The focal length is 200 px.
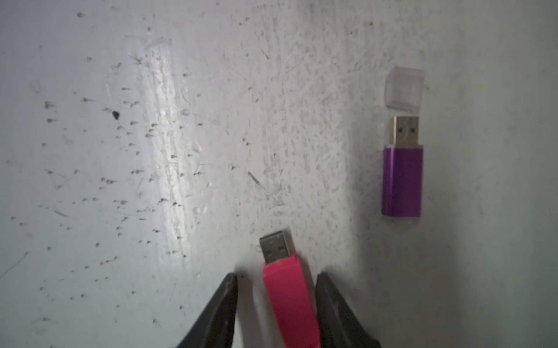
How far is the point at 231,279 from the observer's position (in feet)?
0.29

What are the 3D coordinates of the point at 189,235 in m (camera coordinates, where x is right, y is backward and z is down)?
(-0.043, -0.096, 0.029)

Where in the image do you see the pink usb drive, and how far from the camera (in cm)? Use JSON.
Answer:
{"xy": [287, 289], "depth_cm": 9.0}

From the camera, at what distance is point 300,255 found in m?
0.10

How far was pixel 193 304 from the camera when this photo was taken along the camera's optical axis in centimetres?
9.8

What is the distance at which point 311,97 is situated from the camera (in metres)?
0.10

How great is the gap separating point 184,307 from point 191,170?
0.06 metres

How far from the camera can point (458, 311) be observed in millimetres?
104

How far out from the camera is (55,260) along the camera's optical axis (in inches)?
3.68

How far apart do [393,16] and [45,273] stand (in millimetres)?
206

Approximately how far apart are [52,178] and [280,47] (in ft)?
0.40

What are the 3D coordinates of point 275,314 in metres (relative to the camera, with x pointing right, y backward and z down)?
(-0.001, -0.091, 0.061)

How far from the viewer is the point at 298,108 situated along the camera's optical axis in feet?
0.32

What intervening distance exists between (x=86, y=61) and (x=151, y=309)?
11.5cm

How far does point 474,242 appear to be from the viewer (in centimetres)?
10.3

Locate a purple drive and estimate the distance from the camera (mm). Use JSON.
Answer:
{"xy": [402, 180], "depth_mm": 93}
